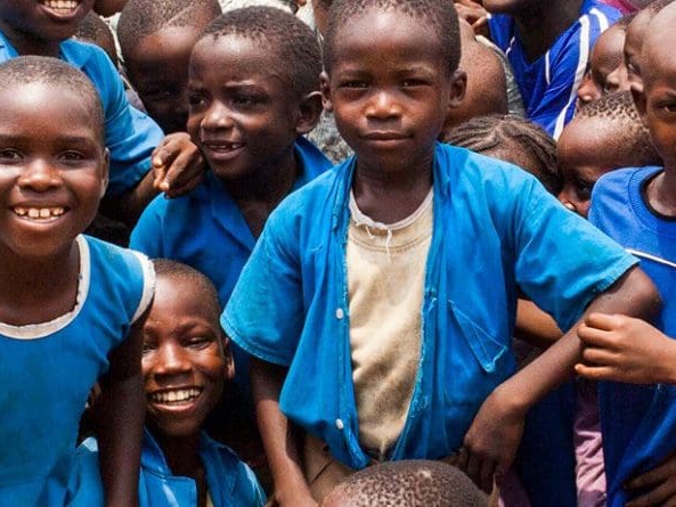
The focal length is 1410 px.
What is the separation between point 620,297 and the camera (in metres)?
2.71

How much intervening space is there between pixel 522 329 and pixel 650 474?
486 millimetres

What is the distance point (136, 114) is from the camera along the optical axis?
13.2 feet

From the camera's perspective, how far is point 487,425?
2.72 meters

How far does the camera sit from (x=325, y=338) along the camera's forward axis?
2.88 metres

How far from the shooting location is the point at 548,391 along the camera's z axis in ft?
8.93

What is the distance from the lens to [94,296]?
2768 mm

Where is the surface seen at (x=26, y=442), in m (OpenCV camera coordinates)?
(-0.60, 0.36, 2.70)

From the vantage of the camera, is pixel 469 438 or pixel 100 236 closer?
pixel 469 438

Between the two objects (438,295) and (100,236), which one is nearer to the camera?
(438,295)

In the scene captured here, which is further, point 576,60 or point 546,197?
point 576,60

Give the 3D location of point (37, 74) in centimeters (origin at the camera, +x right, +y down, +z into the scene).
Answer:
(-58, -34, 270)

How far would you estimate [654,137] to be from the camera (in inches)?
112

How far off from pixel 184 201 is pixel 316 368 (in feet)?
2.68

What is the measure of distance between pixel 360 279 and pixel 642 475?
70cm

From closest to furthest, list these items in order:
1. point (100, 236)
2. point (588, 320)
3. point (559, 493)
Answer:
point (588, 320) → point (559, 493) → point (100, 236)

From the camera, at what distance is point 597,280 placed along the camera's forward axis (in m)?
2.71

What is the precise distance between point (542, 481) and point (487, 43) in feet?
5.94

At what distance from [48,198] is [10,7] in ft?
4.07

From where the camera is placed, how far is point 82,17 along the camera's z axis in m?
3.79

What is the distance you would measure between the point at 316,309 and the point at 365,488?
546 mm

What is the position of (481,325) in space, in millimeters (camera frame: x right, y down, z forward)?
(287, 144, 2829)

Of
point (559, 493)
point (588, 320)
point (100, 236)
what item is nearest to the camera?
point (588, 320)
